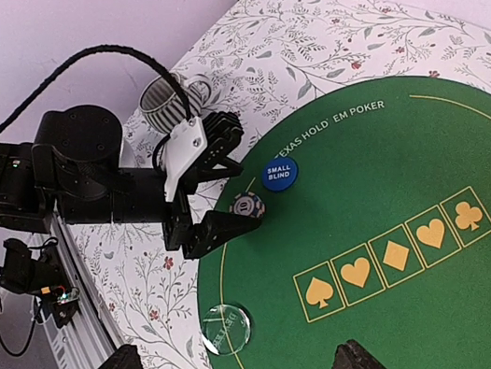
How much jaw opening does the blue button require (centimeters)?
About 4.6 centimeters

For this image, determine the depth of the blue button. Measure in centimeters.
About 40.0 centimeters

